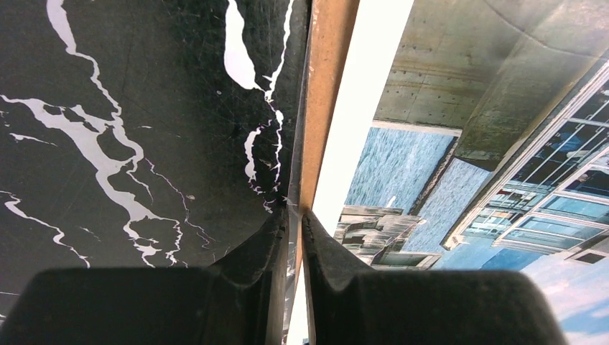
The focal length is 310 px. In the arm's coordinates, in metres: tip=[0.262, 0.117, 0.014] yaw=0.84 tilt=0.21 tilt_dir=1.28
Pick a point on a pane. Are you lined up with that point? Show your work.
Pane: at (542, 224)
Spot straight below the gripper: (293, 212)
Offset right in the picture ≈ 0.148 m
Offset up in the picture ≈ -0.031 m
Picture right, in the arm's axes = (cos(yaw), sin(yaw)) = (cos(0.84), sin(0.84)) = (0.667, 0.745)
Picture up, in the arm's axes = (-sin(yaw), cos(yaw)) = (-0.745, 0.667)
Move = offset right × picture right + offset up × picture up = 0.148 × (0.667, 0.745) + (-0.031) × (-0.745, 0.667) = (0.122, 0.090) m
New position = tip + move = (0.262, 0.117) + (0.122, 0.090) = (0.384, 0.207) m
Distance to move = √(0.122² + 0.090²) = 0.152 m
Lined up (within 0.02 m)? 0.152 ≥ 0.02, so no
